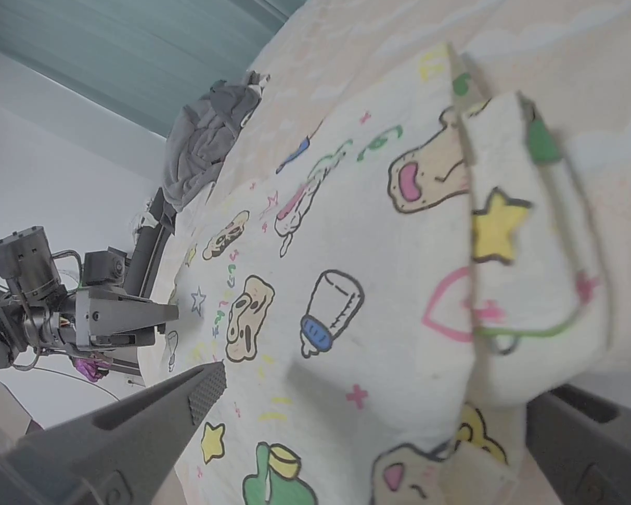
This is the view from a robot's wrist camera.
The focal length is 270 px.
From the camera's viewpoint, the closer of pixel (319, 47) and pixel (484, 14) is pixel (484, 14).
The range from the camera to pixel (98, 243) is 196.2 cm.
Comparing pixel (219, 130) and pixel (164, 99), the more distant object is pixel (164, 99).
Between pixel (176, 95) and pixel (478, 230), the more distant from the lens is pixel (176, 95).
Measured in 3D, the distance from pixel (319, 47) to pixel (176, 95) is 198.3 cm.
